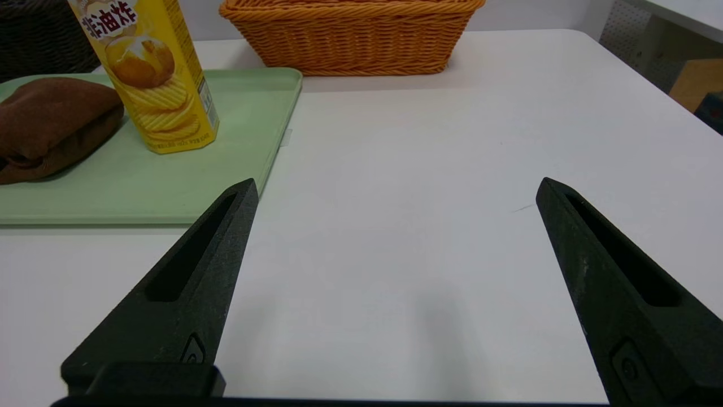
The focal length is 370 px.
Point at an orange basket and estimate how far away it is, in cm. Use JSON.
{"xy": [350, 34], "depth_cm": 40.6}
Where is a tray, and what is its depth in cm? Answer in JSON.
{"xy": [141, 186], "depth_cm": 30.7}
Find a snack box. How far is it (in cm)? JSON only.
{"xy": [149, 74], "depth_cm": 29.0}
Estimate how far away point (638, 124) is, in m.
0.347
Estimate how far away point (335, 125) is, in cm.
37.0
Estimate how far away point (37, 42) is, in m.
0.438
